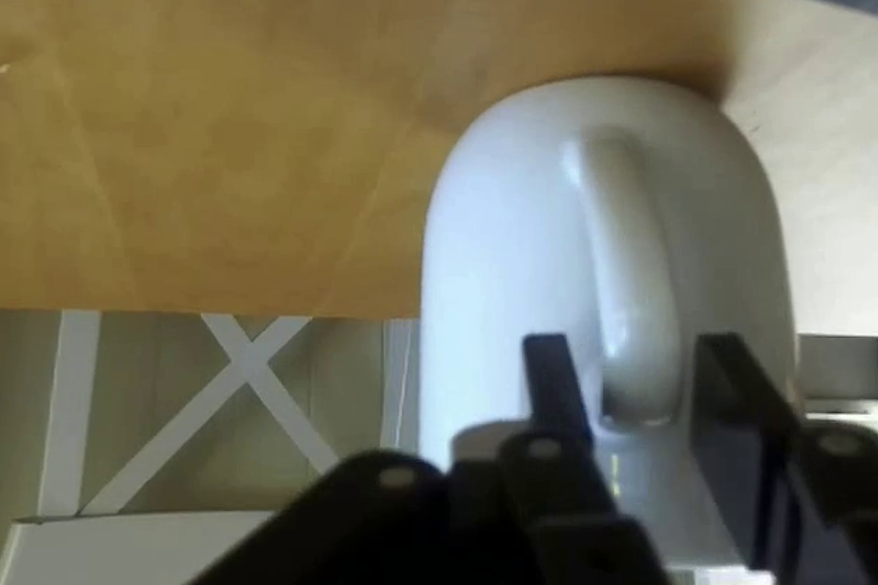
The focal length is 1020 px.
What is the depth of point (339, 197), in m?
0.286
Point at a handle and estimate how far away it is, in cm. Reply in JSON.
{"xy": [630, 252], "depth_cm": 17.3}
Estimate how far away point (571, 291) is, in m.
0.184
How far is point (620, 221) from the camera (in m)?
0.178
